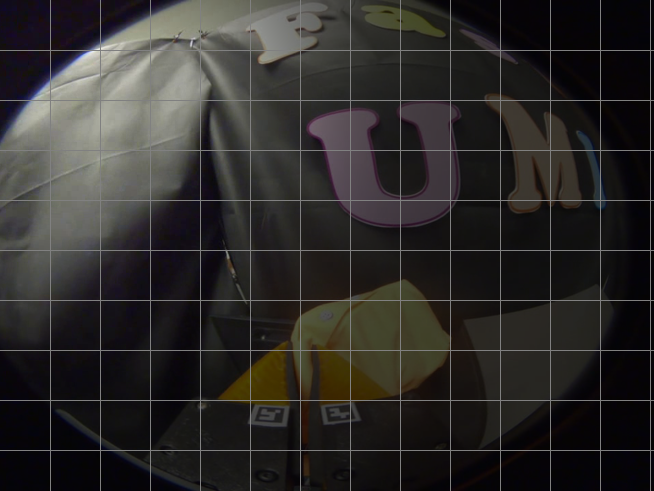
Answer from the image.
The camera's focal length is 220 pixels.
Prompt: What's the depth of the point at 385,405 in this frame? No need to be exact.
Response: 0.06 m

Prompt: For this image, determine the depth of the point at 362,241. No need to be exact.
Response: 0.48 m

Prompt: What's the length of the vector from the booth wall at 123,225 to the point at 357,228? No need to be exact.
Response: 0.46 m

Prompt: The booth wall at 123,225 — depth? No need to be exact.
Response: 0.26 m

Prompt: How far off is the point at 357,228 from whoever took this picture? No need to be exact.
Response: 0.48 m

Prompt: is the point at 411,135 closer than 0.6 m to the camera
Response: yep

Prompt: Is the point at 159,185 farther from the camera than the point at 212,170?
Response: nope

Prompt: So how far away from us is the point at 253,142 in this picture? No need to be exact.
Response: 0.44 m

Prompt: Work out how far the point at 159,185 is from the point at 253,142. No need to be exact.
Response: 0.24 m

